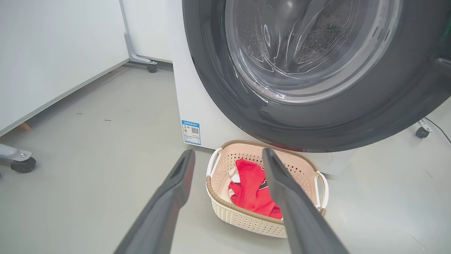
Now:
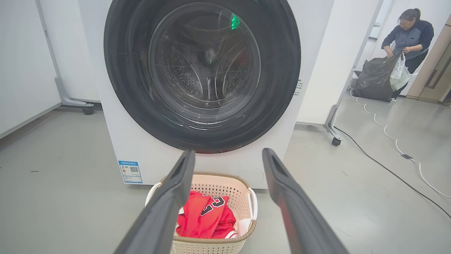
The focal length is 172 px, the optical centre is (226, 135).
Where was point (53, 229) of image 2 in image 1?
[124, 175]
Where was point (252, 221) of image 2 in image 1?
[320, 208]
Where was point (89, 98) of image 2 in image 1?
[154, 56]
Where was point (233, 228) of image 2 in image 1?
hidden
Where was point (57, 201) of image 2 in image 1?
[127, 150]
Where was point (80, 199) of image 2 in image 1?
[146, 152]
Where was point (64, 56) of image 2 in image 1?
[132, 11]
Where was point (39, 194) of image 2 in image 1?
[113, 141]
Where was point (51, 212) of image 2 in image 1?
[122, 159]
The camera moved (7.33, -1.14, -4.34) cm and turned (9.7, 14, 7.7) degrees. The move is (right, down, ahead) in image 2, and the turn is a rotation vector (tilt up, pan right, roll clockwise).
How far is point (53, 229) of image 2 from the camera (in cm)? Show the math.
In image 1: (124, 175)
Lens distortion: too large to triangulate
Depth ~ 42.1 cm
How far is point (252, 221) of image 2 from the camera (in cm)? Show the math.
In image 1: (320, 208)
Lens distortion: small
Corrected for the turn = (320, 208) rotated by (-9.7, -14, -7.7) degrees = (286, 225)
Parallax in x = 286 - 252 = 34 px
Pixels from centre = 286 - 226 = 60 px
Depth = (focal length * move right - pixels from centre * move ahead) / parallax = (172 * 7.33 - 60 * (-4.34)) / 34 = (1260.76 - (-260.4)) / 34 = 1521.16 / 34 = 44.7 cm
